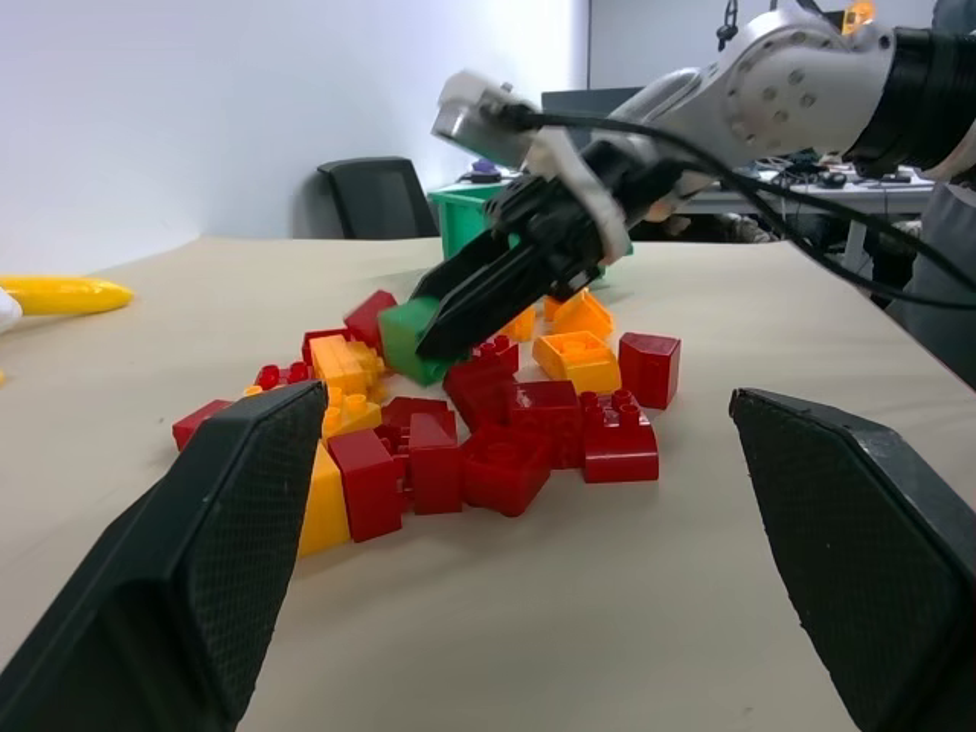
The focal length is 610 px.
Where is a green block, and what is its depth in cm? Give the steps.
Position in the image: (404, 321)
Opposite edges: (405, 303), (424, 384)
Span in the image = √((424 - 405)² + (384 - 303)²) = 83 px
True span ≈ 4.2 cm
Depth = focal length × true span / span in the image = 610 × 4.2 / 83 = 30.9 cm
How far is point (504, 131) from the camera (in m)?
0.264
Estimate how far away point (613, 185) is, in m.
0.278
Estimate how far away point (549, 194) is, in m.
0.273
